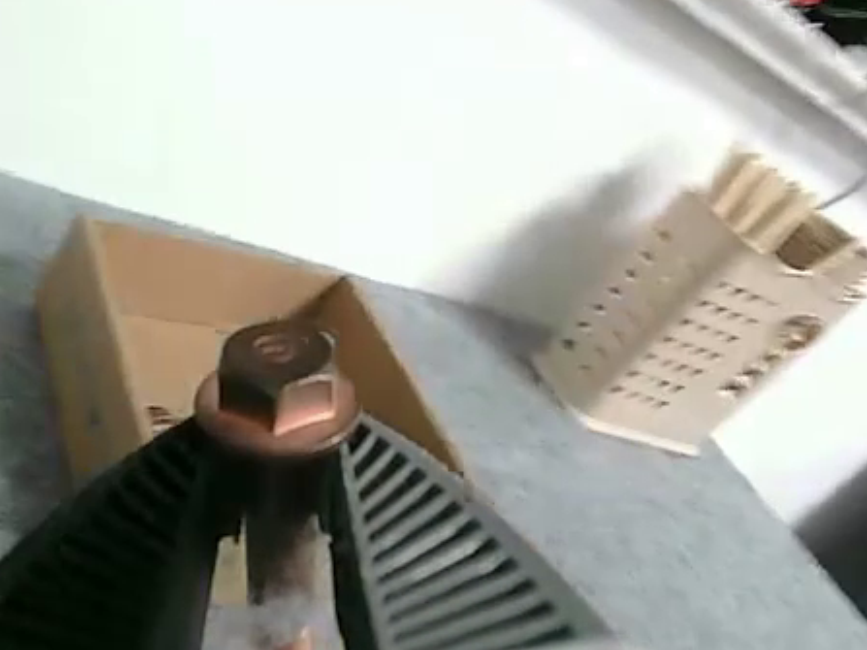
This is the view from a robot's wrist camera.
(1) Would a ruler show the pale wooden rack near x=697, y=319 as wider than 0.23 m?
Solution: no
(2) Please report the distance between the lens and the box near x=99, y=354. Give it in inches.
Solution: 12.8
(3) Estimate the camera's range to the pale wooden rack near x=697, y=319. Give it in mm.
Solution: 537
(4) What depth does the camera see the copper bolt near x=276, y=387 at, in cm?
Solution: 10.9
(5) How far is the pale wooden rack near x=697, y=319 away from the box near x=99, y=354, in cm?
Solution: 38.0
